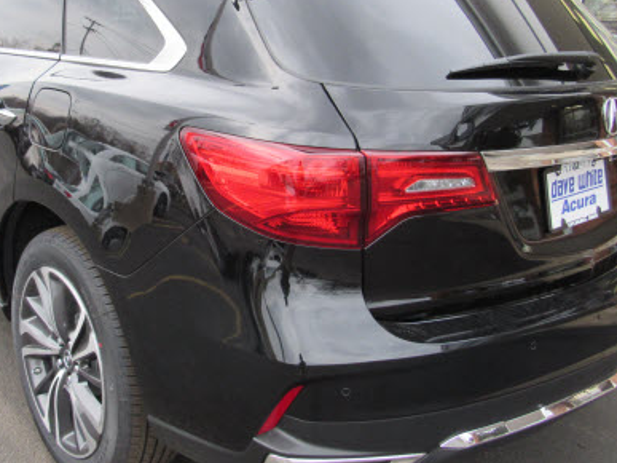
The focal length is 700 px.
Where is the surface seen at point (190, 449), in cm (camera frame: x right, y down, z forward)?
(-29, 54, 175)

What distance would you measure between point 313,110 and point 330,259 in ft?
1.06

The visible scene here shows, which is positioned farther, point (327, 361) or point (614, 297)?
point (614, 297)

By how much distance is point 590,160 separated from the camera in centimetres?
185

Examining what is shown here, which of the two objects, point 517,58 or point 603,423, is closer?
point 517,58

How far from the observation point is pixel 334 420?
1.55 metres

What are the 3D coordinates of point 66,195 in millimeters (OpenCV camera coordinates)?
(-697, -102, 1958)

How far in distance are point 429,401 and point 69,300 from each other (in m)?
1.11

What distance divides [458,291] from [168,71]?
35.9 inches

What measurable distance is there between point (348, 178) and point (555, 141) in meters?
0.56

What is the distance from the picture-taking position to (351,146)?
150cm

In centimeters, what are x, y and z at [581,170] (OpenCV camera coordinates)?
(68, -16, 183)

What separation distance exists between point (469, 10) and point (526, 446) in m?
1.57

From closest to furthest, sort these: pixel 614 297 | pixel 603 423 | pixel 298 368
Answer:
pixel 298 368 → pixel 614 297 → pixel 603 423

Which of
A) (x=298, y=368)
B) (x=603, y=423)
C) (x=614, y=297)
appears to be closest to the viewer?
(x=298, y=368)

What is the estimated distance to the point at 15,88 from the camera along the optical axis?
224cm

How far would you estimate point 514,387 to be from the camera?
1.74 metres

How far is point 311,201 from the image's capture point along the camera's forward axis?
1500mm

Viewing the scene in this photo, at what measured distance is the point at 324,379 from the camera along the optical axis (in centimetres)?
151

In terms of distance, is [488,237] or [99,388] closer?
[488,237]

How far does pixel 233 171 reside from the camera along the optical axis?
1546 millimetres

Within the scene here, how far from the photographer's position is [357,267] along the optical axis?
1530 millimetres

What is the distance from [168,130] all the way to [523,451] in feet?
5.71
